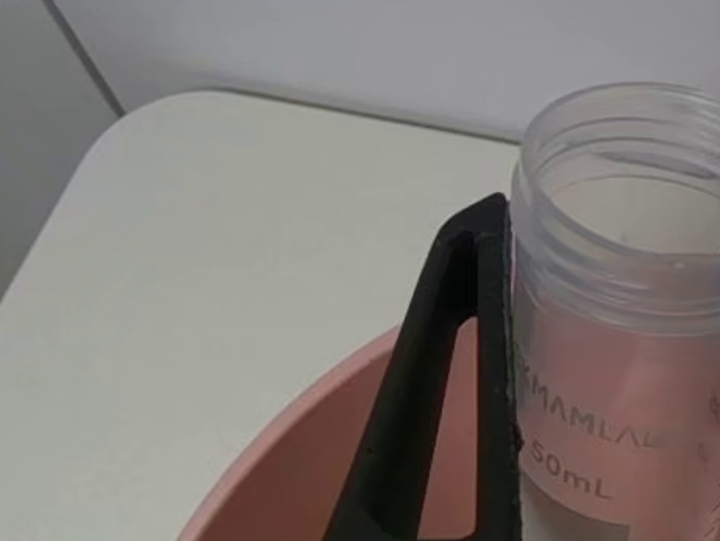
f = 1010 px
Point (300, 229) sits 26.0 centimetres from the camera.
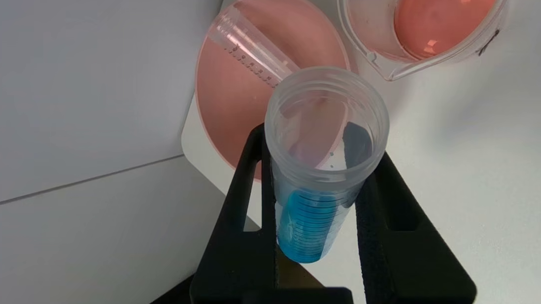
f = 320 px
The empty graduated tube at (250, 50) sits 25.1 centimetres from the camera.
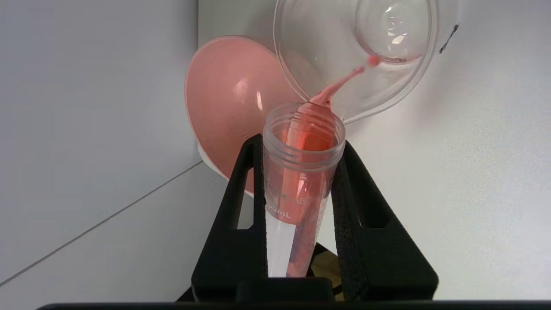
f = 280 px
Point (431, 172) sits 25.0 centimetres from the camera.
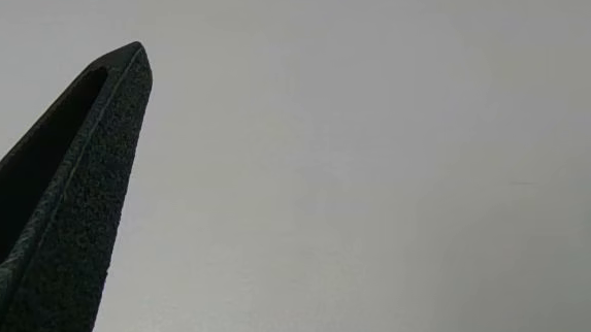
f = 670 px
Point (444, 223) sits 25.5 centimetres from the camera.
